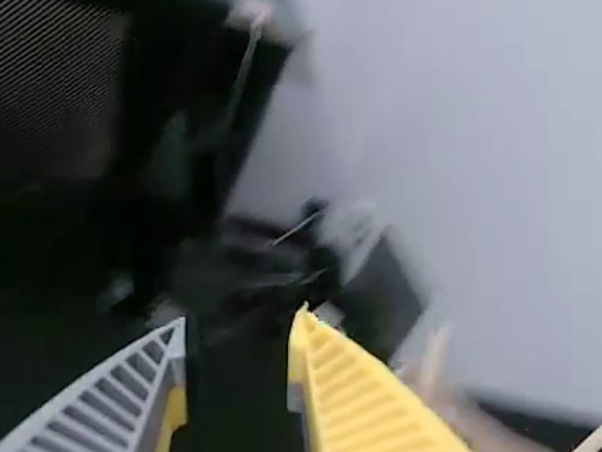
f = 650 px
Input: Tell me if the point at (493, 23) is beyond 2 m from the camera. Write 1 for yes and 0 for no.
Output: 0
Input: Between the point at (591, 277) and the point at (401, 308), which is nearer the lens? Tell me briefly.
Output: Looks like the point at (591, 277).
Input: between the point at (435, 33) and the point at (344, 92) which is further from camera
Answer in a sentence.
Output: That would be the point at (344, 92).
